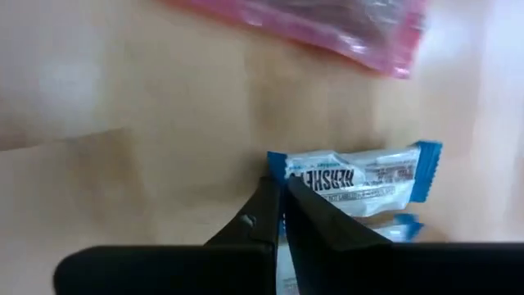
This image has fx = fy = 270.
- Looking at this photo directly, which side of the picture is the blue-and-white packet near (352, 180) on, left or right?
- Right
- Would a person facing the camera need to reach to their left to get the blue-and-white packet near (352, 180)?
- Yes
